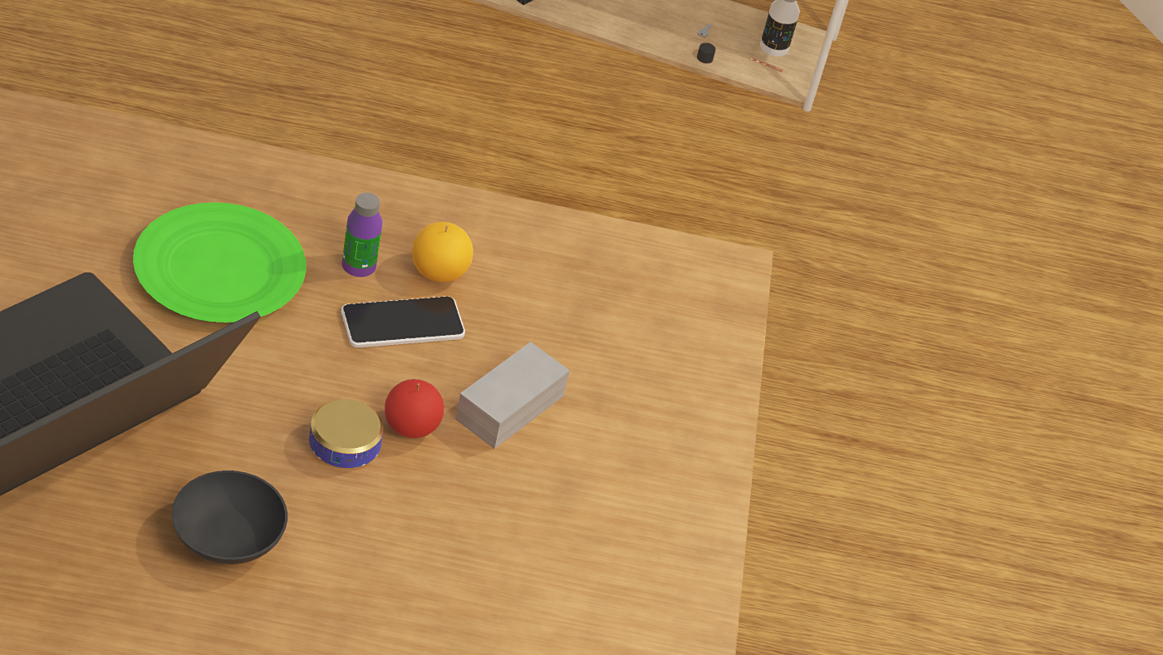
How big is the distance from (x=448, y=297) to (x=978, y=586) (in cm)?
112.6

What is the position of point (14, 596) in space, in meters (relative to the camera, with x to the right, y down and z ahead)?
(-0.612, 0.290, 2.456)

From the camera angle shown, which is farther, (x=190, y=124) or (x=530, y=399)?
(x=190, y=124)

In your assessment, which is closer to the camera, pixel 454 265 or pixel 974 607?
pixel 454 265

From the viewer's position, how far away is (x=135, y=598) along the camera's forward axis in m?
2.480

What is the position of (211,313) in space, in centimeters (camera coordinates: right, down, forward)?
(-45.2, -1.7, 278.0)

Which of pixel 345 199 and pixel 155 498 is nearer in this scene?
pixel 155 498

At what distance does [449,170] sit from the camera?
13.179ft

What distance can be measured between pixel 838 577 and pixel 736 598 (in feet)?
3.016

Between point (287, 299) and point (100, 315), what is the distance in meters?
0.229

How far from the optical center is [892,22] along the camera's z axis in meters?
4.552

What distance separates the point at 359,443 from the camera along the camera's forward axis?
8.674 feet

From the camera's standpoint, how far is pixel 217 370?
264.9 cm

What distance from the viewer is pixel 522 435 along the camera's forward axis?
2.743 m

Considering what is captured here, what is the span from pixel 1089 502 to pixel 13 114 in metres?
1.823

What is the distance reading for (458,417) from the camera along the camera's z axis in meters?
2.737

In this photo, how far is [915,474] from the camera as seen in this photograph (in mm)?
3692

